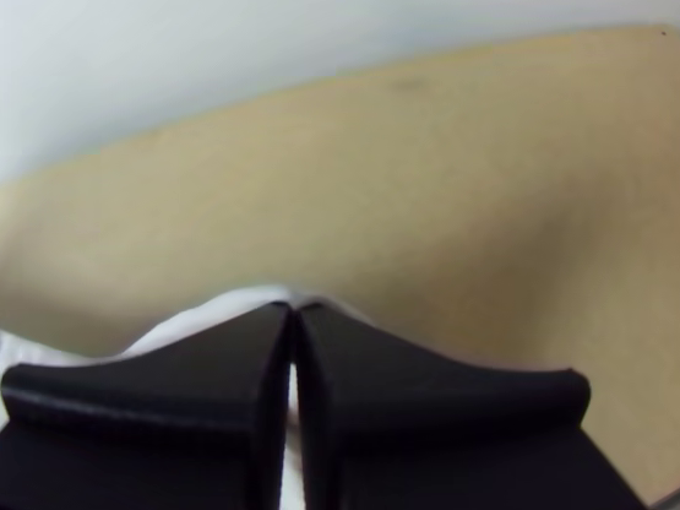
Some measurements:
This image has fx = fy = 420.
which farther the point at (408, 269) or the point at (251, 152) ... point at (251, 152)
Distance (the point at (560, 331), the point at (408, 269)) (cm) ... 10.5
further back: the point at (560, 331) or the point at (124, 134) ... point at (124, 134)
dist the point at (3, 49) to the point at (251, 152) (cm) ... 34.8
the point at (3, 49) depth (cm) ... 33.4
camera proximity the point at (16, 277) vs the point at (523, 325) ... point at (523, 325)
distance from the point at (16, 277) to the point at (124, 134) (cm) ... 23.2
